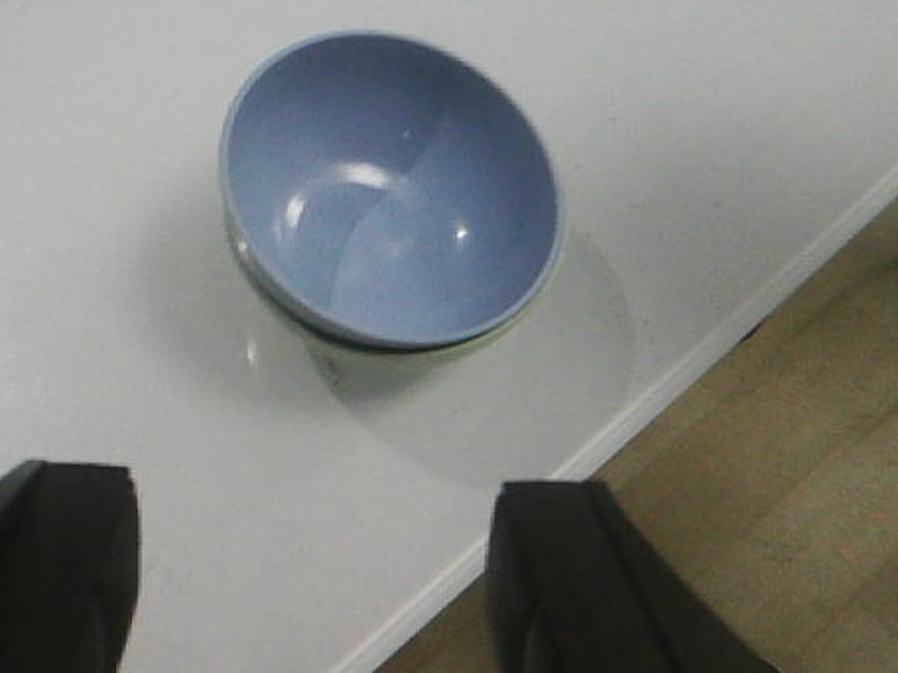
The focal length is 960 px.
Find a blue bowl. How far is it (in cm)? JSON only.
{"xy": [392, 209], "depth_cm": 41.8}
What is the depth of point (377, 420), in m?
0.398
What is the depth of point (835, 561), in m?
1.153
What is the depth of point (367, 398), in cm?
40.2
